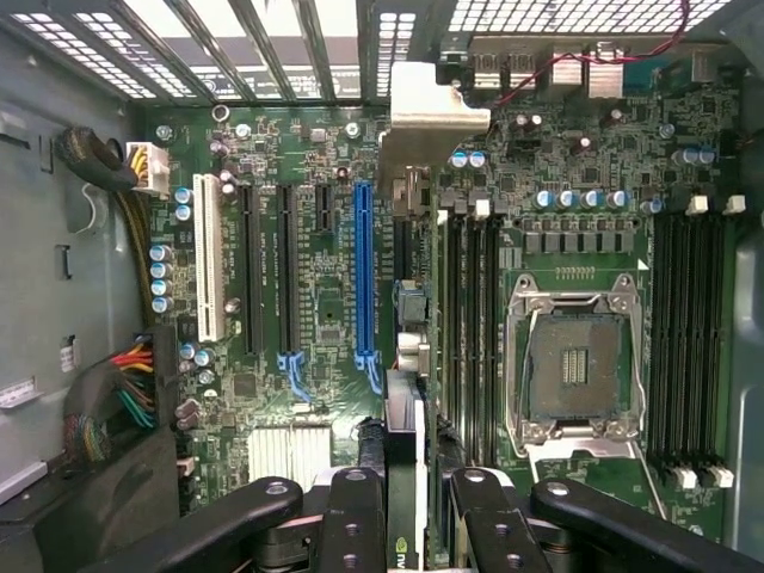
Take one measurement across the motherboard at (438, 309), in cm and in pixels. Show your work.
Actual size: about 31.5 cm
Endpoints: (154, 309), (728, 309)
Size in pixels = 728 - 154 = 574 px
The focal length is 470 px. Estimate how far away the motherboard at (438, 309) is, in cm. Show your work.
Distance from the camera = focal length * actual size / size in pixels = 470 * 31.5 / 574 = 25.8 cm
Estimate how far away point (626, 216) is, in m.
0.256
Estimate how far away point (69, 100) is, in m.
0.198
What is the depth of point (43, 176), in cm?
18.3
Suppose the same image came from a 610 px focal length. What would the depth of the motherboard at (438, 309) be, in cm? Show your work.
Distance from the camera = focal length * actual size / size in pixels = 610 * 31.5 / 574 = 33.5 cm
